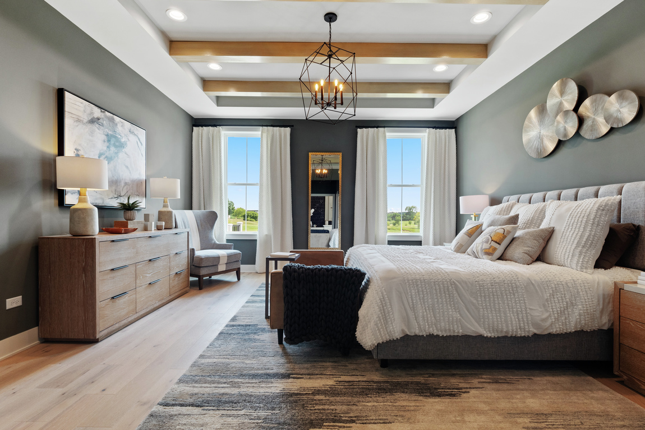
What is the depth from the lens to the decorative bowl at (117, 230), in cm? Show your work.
Opposite edges: (101, 229), (137, 229)
Physical size across the line of sight ~ 31.4 cm
Size in the image = 137 - 101 = 36 px
Focal length ~ 310 px
Depth = focal length * physical size / size in the image = 310 * 31.4 / 36 = 270.4 cm
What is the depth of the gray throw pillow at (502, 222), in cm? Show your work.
Opposite edges: (483, 223), (518, 217)
Physical size across the line of sight ~ 31.4 cm
Size in the image = sqrt((518 - 483)**2 + (223 - 217)**2) = 36 px
Depth = focal length * physical size / size in the image = 310 * 31.4 / 36 = 270.4 cm
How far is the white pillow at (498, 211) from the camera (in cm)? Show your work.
Opposite edges: (480, 215), (514, 205)
Physical size across the line of sight ~ 37.3 cm
Size in the image = sqrt((514 - 480)**2 + (215 - 205)**2) = 35 px
Depth = focal length * physical size / size in the image = 310 * 37.3 / 35 = 330.4 cm
